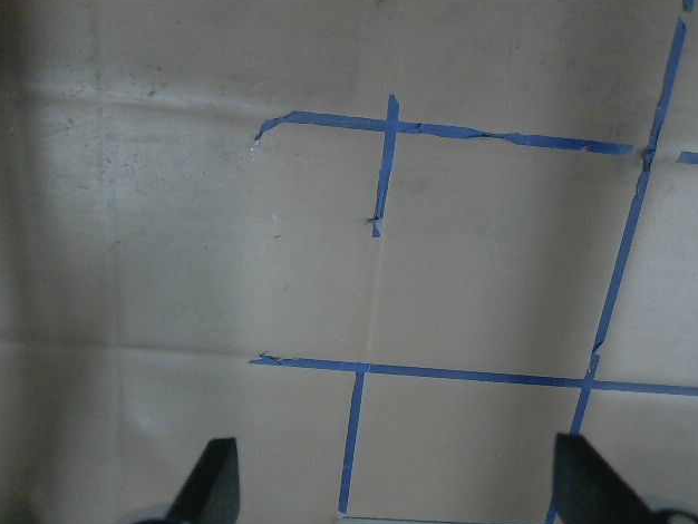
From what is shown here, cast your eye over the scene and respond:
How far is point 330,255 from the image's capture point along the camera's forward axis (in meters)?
0.49

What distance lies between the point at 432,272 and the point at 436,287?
0.052ft

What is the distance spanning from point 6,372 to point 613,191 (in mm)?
618

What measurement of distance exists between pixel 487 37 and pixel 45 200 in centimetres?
41.5

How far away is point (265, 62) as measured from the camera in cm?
43.9

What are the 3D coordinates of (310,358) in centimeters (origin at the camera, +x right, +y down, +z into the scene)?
(-3.9, 9.7, 52.4)

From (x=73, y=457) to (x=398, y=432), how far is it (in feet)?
1.14

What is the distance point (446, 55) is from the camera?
1.441ft

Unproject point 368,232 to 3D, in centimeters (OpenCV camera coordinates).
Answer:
(1.8, -2.8, 48.5)

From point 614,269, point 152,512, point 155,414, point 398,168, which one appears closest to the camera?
point 398,168

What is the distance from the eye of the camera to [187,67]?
438 mm

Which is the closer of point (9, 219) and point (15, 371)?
point (9, 219)

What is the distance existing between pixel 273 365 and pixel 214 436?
0.11 m

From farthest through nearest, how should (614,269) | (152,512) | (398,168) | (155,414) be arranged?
(152,512)
(155,414)
(614,269)
(398,168)

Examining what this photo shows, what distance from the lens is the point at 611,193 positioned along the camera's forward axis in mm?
478

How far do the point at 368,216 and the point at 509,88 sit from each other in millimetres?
166

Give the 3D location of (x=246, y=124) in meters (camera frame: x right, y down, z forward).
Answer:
(-0.089, -0.120, 0.453)

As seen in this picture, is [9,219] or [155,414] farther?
[155,414]

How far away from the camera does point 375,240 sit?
0.49 m

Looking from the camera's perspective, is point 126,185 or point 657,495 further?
point 657,495

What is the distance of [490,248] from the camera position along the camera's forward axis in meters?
0.49

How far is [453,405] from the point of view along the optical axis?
1.787 feet

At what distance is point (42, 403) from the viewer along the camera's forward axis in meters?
0.53
